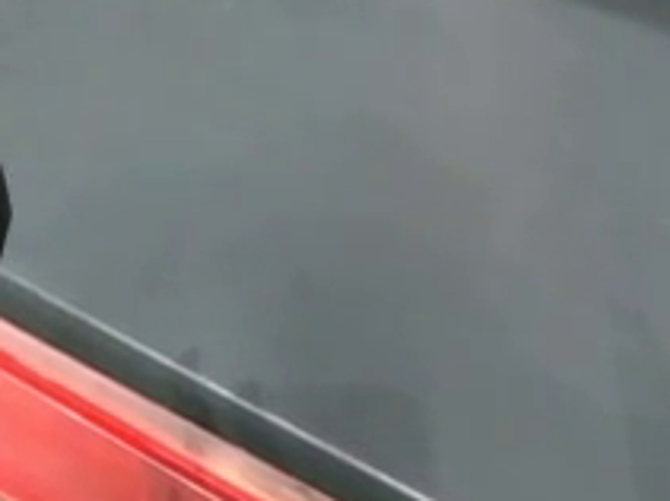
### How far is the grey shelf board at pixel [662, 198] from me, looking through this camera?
20.0 cm

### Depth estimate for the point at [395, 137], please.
21.1 cm

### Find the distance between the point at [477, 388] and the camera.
17.7 cm

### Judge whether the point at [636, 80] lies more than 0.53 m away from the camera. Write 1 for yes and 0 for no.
0

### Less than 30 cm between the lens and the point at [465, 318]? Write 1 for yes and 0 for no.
1

